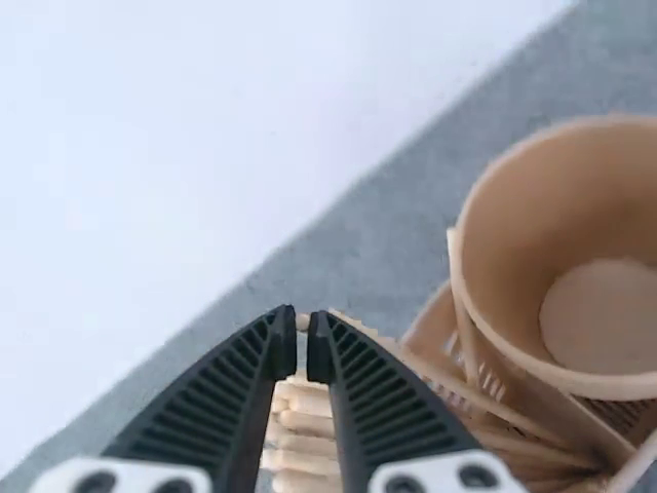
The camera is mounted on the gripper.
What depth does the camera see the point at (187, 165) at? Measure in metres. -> About 0.343 metres
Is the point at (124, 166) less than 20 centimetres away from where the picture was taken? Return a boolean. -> False
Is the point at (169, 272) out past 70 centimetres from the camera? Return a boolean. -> False
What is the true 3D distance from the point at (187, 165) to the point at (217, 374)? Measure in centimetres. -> About 27.5 centimetres
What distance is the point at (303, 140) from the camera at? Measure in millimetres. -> About 369 millimetres
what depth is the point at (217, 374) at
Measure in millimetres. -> About 97 millimetres
